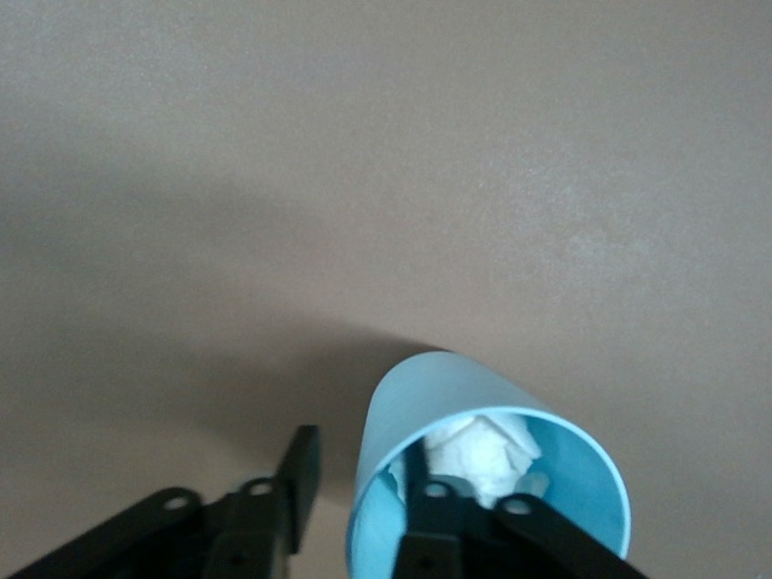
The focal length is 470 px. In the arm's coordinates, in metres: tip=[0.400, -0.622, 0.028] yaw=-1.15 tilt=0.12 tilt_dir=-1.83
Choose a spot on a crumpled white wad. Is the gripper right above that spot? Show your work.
Crumpled white wad: pixel (483, 452)
Going straight down, the gripper lands at: (360, 471)
Gap right in the picture ≈ 0.043 m
Gap up in the picture ≈ 0.006 m
Picture right, in the arm's axes = (cos(yaw), sin(yaw)) = (cos(-1.15), sin(-1.15)) = (0.408, -0.913)
Picture up, in the arm's axes = (-sin(yaw), cos(yaw)) = (0.913, 0.408)
Move = gap right × picture right + gap up × picture up = 0.043 × (0.408, -0.913) + 0.006 × (0.913, 0.408) = (0.023, -0.037) m
Goal = tip + move = (0.400, -0.622) + (0.023, -0.037) = (0.423, -0.659) m
Length of the move = √(0.023² + (-0.037)²) = 0.044 m
Lined up (within 0.02 m)? 0.044 ≥ 0.02, so no
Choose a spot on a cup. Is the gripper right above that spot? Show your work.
Cup: pixel (471, 404)
Going straight down, the gripper lands at: (360, 471)
Gap right in the picture ≈ 0.031 m
Gap up in the picture ≈ 0.037 m
Picture right, in the arm's axes = (cos(yaw), sin(yaw)) = (cos(-1.15), sin(-1.15)) = (0.408, -0.913)
Picture up, in the arm's axes = (-sin(yaw), cos(yaw)) = (0.913, 0.408)
Move = gap right × picture right + gap up × picture up = 0.031 × (0.408, -0.913) + 0.037 × (0.913, 0.408) = (0.046, -0.013) m
Goal = tip + move = (0.400, -0.622) + (0.046, -0.013) = (0.446, -0.635) m
Length of the move = √(0.046² + (-0.013)²) = 0.048 m
Lined up (within 0.02 m)? 0.048 ≥ 0.02, so no
